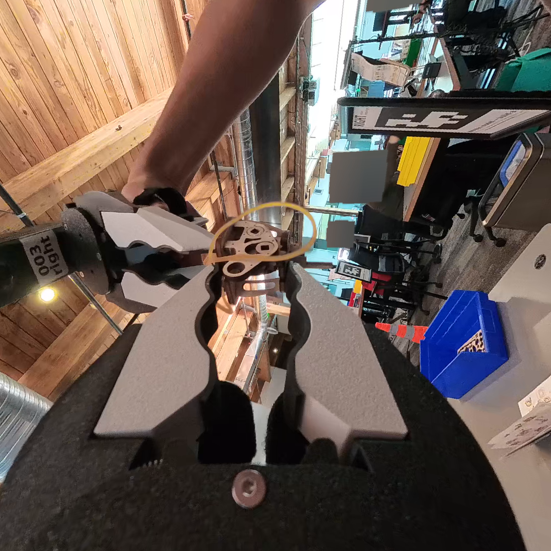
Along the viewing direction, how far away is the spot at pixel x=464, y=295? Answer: The depth is 84.5 cm.
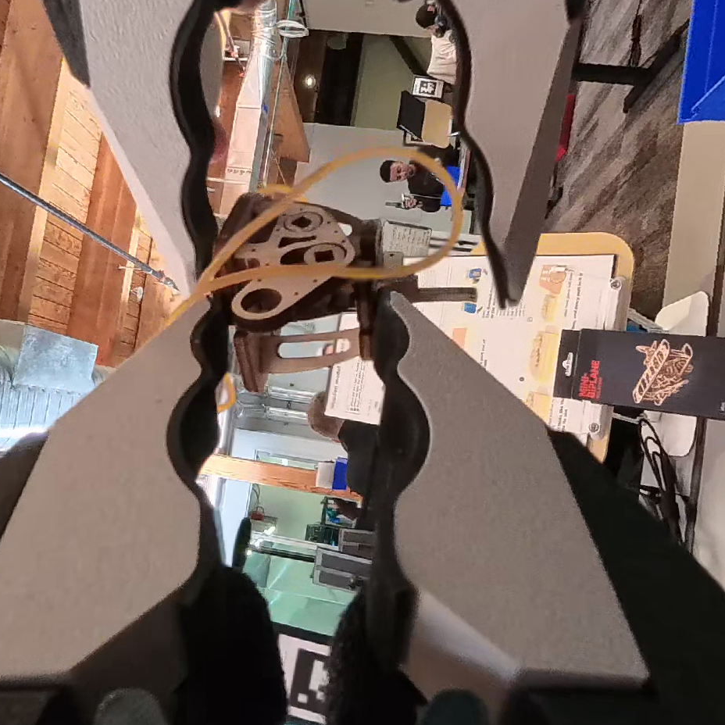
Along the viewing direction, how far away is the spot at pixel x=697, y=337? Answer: The depth is 78.0 cm.
